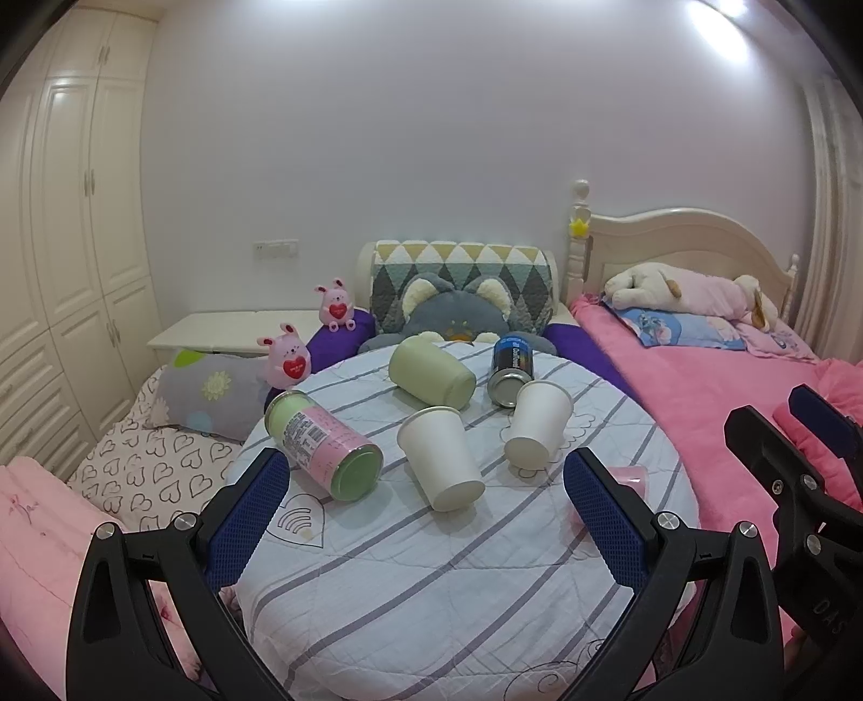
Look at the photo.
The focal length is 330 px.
Towing the grey plush and the pink-labelled green can seen at (x=323, y=447) away from the lens together, is the grey plush the trailing one?

no

If both were the same real size, which would look bigger in the photo: the pink-labelled green can seen at (x=323, y=447) or the grey plush?

the pink-labelled green can

Supposing the image were spun a quarter turn four times, would the grey plush lie to the right or left of the pink-labelled green can seen at (x=323, y=447)?

right

